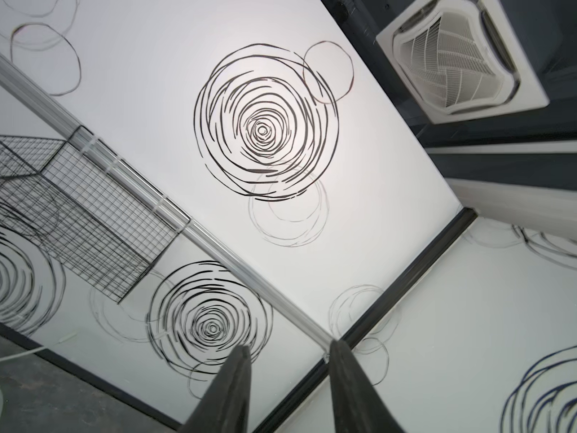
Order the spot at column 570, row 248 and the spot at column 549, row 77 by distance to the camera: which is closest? spot at column 570, row 248
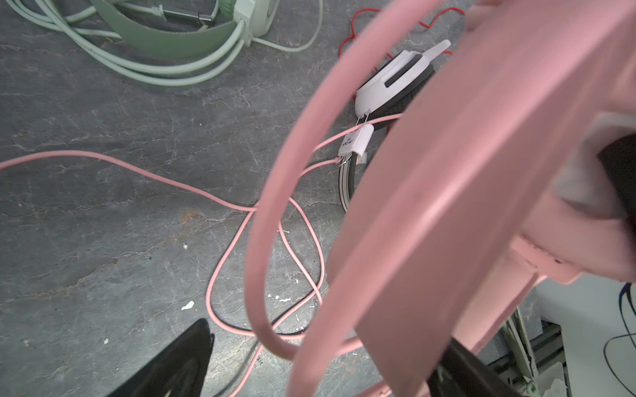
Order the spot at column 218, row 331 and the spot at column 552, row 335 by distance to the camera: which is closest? spot at column 218, row 331
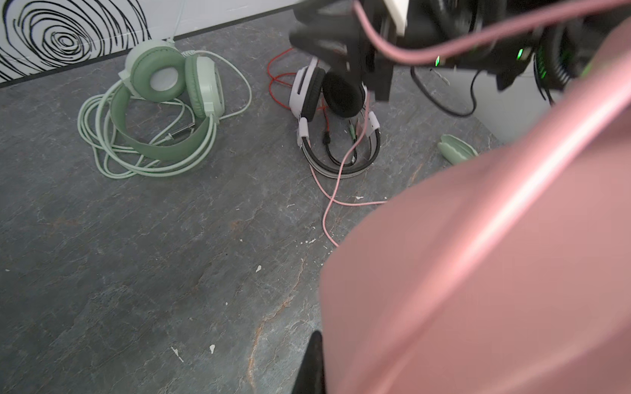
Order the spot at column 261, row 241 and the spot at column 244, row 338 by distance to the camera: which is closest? spot at column 244, row 338
